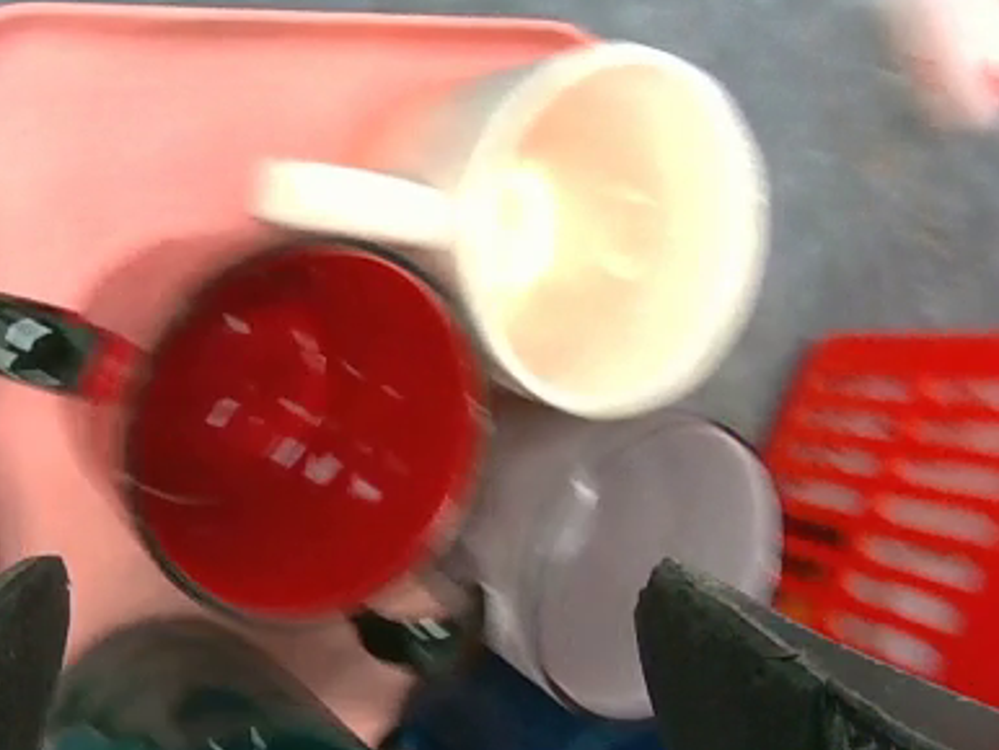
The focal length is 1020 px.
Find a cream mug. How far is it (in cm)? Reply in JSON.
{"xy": [583, 192], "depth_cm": 28.6}
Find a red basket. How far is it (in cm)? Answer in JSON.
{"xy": [992, 490], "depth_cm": 31.6}
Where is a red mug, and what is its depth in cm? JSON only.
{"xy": [301, 430], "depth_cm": 30.3}
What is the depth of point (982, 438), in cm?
32.5
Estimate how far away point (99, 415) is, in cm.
21.2
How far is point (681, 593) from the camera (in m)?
0.131
